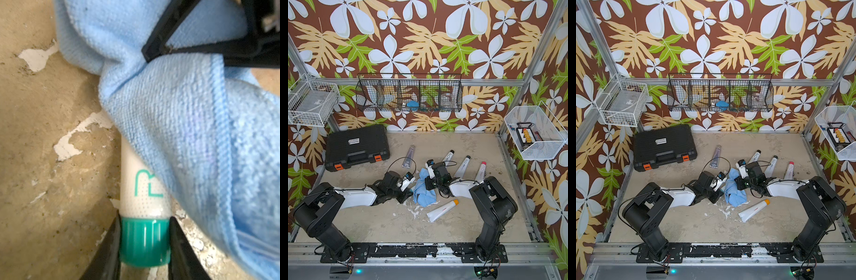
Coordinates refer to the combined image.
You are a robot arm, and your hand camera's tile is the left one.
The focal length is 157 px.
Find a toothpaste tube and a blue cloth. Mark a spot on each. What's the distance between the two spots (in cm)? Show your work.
Toothpaste tube: at (142, 184), depth ≈ 8.0 cm
Blue cloth: at (214, 133), depth ≈ 6.2 cm
Difference in the image plane ≈ 3.7 cm
Depth difference = 8.0 − 6.2 = 1.8 cm
Straight-line distance = √(difference in the image plane² + depth difference²) = √(3.7² + 1.8²) = 4.1 cm
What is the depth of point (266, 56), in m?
0.080
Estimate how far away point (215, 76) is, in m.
0.066
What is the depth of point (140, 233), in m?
0.074
